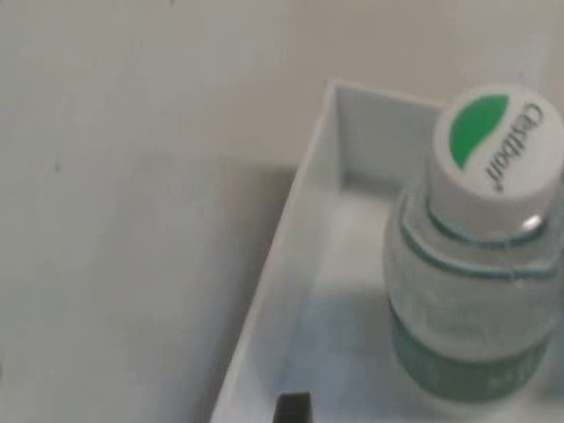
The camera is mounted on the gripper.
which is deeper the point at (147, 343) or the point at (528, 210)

The point at (147, 343)

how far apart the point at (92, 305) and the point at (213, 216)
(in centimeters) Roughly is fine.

Roughly 7 cm

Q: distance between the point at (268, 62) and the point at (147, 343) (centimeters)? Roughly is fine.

Roughly 15 cm

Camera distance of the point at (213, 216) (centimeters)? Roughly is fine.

Roughly 42 cm

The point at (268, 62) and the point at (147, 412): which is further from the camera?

The point at (268, 62)

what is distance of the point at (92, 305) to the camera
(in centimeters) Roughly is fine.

Roughly 41 cm

